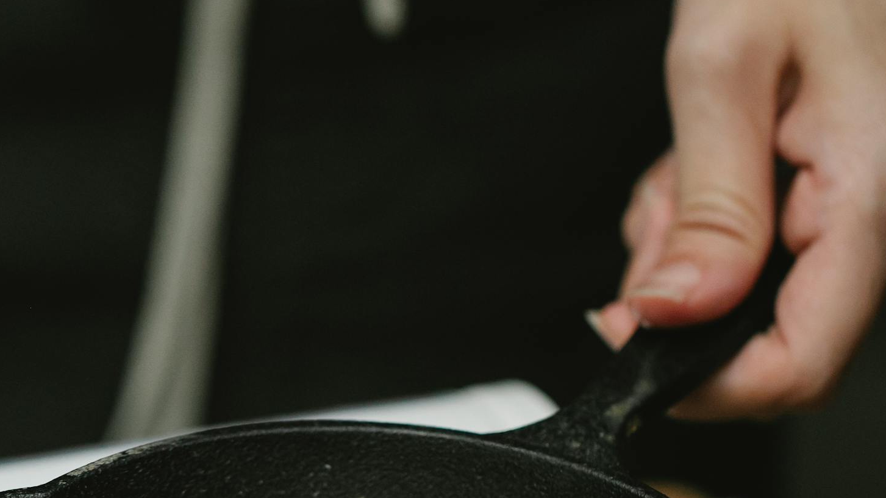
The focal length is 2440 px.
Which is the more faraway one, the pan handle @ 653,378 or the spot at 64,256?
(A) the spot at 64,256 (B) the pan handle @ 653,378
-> A
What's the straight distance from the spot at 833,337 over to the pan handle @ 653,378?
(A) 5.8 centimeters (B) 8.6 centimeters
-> A
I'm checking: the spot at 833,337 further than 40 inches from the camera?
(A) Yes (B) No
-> B
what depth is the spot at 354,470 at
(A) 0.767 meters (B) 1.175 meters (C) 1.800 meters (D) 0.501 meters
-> D
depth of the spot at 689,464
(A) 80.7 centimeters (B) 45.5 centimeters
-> A
